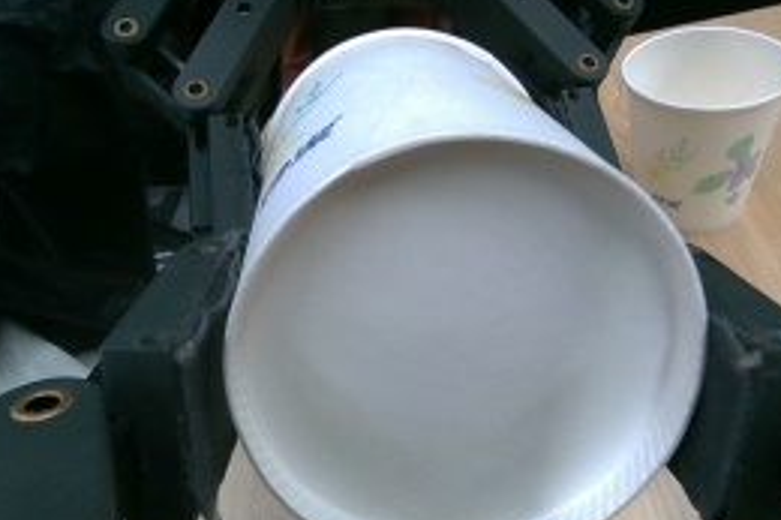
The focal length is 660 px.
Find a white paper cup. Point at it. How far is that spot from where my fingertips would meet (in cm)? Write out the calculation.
Where the fingertips would meet: at (431, 281), depth ≈ 11.2 cm
White paper cup: at (467, 323), depth ≈ 7.3 cm
Forward = object depth - fingertip depth = 7.3 - 11.2 = -3.9 cm
Right of the fingertips ≈ 0.1 cm
Down from the fingertips ≈ 0.2 cm
Straight-line distance = √(forward² + right² + down²) = √((-3.9)² + 0.1² + 0.2²) = 3.9 cm
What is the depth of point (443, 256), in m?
0.07
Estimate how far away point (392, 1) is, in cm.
16.6
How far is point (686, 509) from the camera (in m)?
0.23
